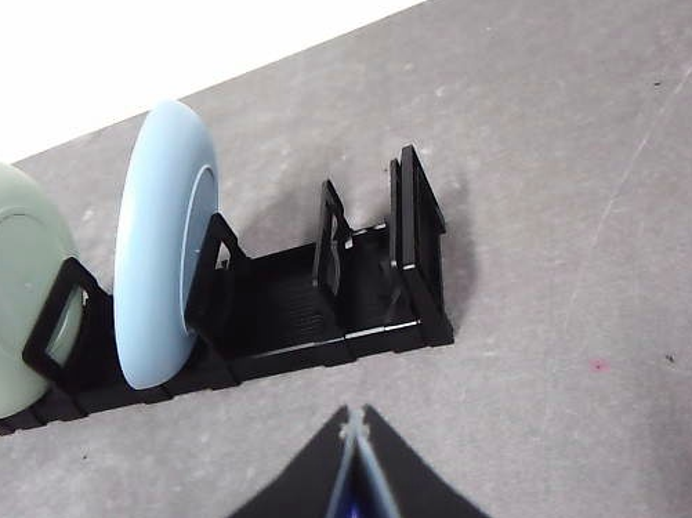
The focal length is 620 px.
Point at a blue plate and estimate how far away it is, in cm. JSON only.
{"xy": [171, 196], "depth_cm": 35.6}
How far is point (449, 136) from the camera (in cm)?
55.0
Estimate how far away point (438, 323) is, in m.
0.396
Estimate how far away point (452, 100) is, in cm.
58.1
